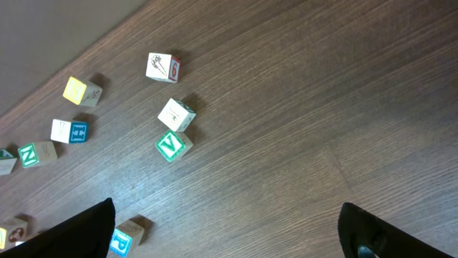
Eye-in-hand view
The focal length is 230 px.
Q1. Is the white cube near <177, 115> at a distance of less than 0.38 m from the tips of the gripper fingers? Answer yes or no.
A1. yes

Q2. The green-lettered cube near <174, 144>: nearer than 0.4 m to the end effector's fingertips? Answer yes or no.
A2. yes

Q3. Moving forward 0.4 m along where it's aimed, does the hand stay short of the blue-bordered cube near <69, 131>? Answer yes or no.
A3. no

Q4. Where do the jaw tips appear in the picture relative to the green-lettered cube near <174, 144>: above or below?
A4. below

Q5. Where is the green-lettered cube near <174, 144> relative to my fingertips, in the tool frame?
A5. left: 0.064 m, down: 0.062 m, forward: 0.174 m

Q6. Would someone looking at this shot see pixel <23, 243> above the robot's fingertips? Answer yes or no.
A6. no

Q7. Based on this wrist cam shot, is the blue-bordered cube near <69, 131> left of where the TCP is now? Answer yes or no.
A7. yes

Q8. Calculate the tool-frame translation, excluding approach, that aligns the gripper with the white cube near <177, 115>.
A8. left: 0.061 m, down: 0.031 m

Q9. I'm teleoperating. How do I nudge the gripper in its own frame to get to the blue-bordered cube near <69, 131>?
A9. left: 0.214 m, down: 0.061 m, forward: 0.206 m

